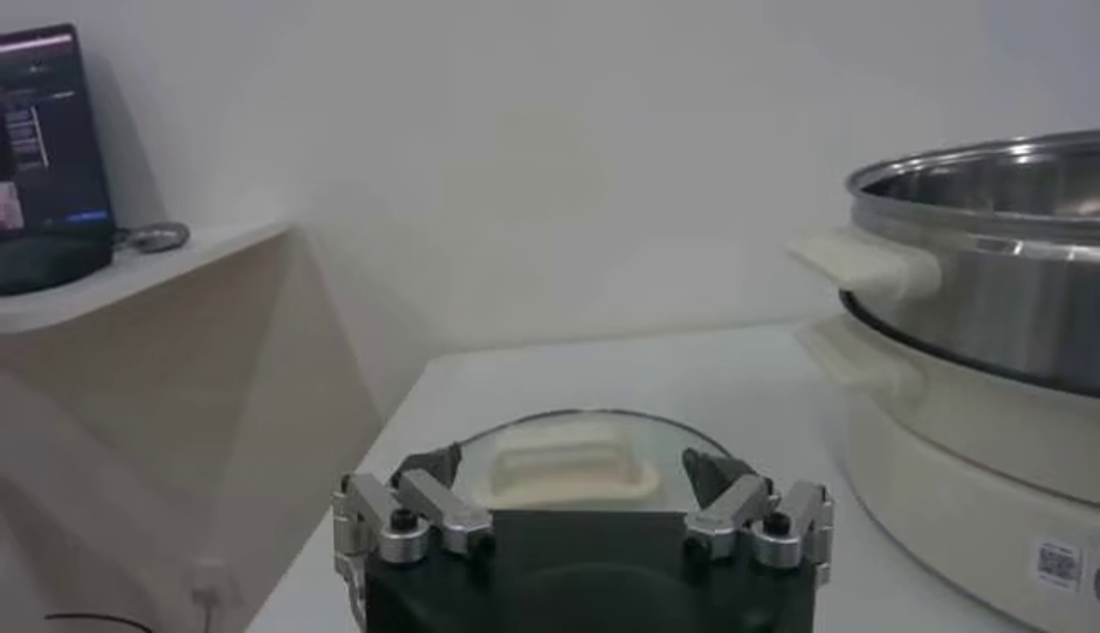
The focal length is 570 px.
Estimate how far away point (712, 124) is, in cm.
64.1
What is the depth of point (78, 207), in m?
0.701
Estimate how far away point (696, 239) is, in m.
0.683
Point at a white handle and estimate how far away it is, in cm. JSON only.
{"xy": [880, 269], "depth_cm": 27.6}
